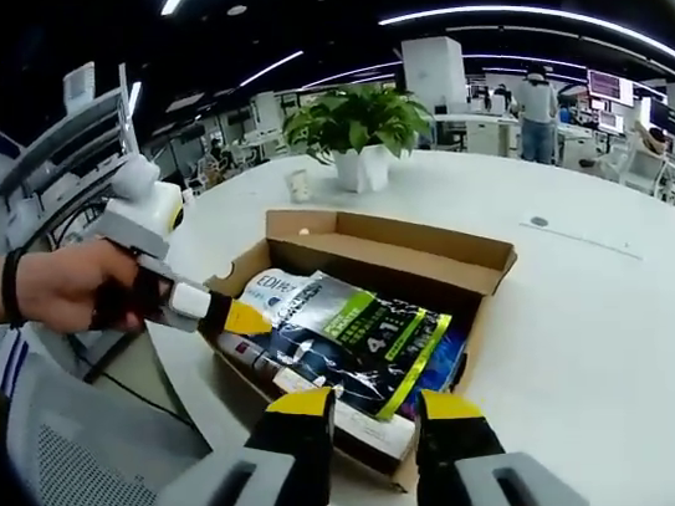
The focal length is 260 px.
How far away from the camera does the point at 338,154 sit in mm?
662

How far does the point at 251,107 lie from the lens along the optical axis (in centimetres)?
571.0

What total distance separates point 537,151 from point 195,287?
2.954 meters

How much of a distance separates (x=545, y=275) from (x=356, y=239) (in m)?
0.302

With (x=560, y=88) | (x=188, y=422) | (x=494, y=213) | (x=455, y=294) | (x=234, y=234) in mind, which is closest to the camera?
(x=455, y=294)

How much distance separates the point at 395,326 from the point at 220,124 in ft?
22.640

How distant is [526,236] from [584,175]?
25.94 inches

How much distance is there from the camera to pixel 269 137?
517.6 cm

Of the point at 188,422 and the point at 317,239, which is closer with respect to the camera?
the point at 188,422

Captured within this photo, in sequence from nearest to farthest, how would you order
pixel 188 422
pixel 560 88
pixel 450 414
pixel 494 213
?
pixel 450 414 < pixel 188 422 < pixel 494 213 < pixel 560 88

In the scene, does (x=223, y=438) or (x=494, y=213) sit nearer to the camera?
(x=223, y=438)

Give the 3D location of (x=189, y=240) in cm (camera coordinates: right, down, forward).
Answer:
(-46.3, -4.4, 72.4)

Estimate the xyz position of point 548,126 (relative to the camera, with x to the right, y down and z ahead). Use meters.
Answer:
(2.013, -1.326, 1.738)

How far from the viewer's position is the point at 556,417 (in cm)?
13.5

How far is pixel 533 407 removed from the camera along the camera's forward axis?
154 mm

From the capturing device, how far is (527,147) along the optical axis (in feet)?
6.639

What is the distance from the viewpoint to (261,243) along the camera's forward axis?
351mm

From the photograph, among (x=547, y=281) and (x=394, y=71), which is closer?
(x=547, y=281)

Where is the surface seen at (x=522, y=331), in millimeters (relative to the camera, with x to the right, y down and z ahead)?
(203, 86, 228)

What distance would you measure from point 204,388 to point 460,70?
6.194 metres

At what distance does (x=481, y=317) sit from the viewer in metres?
0.167

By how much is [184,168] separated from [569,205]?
6.711m

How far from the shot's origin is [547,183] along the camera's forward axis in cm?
57.5
